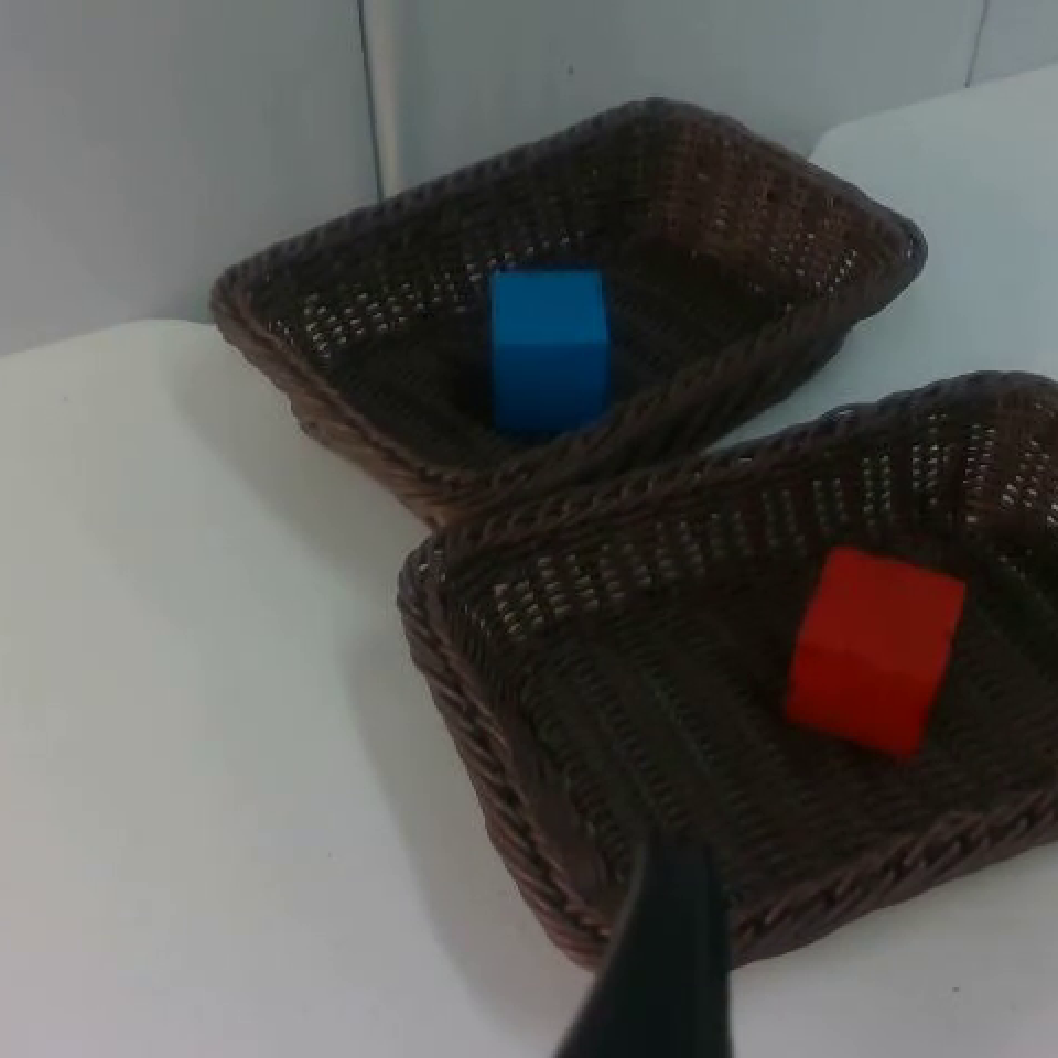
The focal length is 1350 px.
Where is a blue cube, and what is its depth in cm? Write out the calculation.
Position in the image: (547, 314)
Edge pixels: (492, 352), (609, 352)
Size in the image = 609 - 492 = 117 px
Real size ≈ 4.9 cm
Distance from the camera = focal length * real size / size in the image = 1350 * 4.9 / 117 = 56.5 cm
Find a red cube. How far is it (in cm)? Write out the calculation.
Position in the image: (880, 618)
Edge pixels: (844, 736), (901, 563)
Size in the image = sqrt((901 - 844)^2 + (736 - 563)^2) = 182 px
Real size ≈ 6.7 cm
Distance from the camera = focal length * real size / size in the image = 1350 * 6.7 / 182 = 49.7 cm
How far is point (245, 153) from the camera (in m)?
0.651
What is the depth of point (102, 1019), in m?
0.434
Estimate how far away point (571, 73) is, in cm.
71.0
